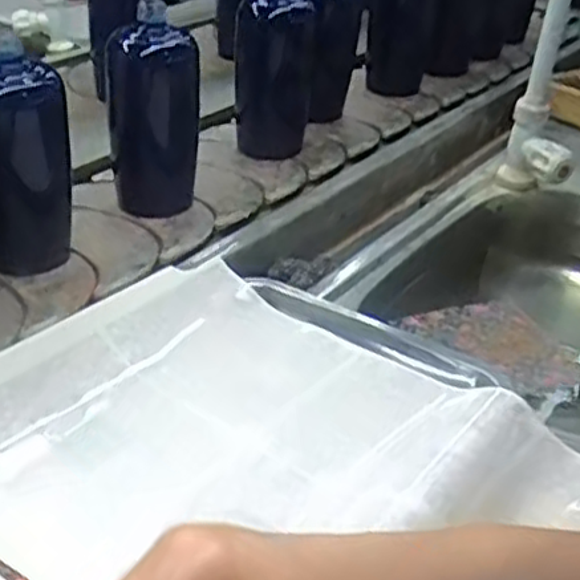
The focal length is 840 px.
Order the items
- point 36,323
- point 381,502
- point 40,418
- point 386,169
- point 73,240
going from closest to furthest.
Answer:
point 381,502 < point 40,418 < point 36,323 < point 73,240 < point 386,169

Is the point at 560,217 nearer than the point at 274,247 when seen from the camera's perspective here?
No

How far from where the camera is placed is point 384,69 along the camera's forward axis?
1190 mm

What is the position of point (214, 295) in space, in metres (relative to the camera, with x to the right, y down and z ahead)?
(-0.061, 0.004, 0.676)

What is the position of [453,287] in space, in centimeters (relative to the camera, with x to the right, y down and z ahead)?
(16.5, -0.3, 85.7)

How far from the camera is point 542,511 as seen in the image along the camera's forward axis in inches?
20.10

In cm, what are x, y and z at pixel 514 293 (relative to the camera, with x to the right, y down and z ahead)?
(24.6, 0.5, 93.3)

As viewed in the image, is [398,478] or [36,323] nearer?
[398,478]

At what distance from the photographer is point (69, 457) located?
20.84 inches

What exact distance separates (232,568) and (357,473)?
317 millimetres

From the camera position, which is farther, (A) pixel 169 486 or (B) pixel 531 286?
(B) pixel 531 286

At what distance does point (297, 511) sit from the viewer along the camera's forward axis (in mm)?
503

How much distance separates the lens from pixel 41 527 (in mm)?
476

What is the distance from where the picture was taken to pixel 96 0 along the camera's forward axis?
1.051 meters

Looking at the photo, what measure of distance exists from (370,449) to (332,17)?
63.9cm

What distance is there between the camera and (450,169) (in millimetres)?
1086

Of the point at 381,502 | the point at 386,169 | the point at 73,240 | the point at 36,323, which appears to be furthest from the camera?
the point at 386,169

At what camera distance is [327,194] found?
2.782ft

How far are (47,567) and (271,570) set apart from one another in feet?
0.913

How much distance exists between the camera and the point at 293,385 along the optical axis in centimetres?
61.0

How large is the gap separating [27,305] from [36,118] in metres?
0.148

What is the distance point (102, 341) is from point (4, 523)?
169mm

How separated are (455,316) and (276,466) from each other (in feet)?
1.007
